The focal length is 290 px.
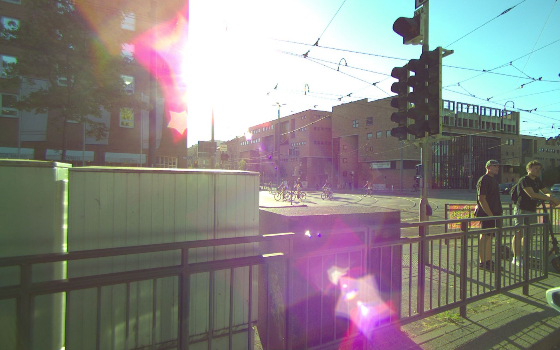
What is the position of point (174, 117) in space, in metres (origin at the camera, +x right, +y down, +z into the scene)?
(-10.15, -5.37, 27.13)

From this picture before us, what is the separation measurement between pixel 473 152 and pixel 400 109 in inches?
2894

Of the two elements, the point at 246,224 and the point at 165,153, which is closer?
the point at 246,224

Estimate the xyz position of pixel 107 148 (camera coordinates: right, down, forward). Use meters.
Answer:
(-14.92, -2.40, 24.53)

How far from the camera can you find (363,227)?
9636 mm

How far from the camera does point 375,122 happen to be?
220ft

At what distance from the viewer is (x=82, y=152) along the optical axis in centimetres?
2333

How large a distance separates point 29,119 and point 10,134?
5.24 meters

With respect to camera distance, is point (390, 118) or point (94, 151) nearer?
point (390, 118)

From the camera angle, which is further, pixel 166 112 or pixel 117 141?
pixel 166 112

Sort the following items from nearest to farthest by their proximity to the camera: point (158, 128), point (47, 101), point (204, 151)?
1. point (47, 101)
2. point (158, 128)
3. point (204, 151)

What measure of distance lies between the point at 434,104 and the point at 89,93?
13.8 metres

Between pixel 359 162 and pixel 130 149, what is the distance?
156 feet

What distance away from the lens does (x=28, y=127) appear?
1828 cm

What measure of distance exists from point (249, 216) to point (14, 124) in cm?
2180

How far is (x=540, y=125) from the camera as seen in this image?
2555cm

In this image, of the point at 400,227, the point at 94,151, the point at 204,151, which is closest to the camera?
the point at 400,227

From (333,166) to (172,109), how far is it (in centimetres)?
4855

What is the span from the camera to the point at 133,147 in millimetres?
25503

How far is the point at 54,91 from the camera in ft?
39.2

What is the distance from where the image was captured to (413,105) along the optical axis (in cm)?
512

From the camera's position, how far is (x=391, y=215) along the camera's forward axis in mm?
12866

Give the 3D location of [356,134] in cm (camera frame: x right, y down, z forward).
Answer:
(1903, -1064, 7369)
